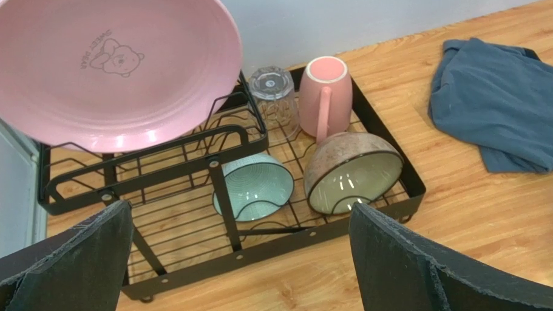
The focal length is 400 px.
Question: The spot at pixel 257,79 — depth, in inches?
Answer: ~23.2 in.

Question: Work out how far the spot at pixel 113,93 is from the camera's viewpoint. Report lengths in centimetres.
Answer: ~34.7 cm.

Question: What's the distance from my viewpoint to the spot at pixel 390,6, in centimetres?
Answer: ~74.2 cm.

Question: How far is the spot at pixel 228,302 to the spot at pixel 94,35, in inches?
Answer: ~14.2 in.

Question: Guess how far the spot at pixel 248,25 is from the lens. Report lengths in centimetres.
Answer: ~67.0 cm.

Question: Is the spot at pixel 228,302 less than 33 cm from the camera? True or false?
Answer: False.

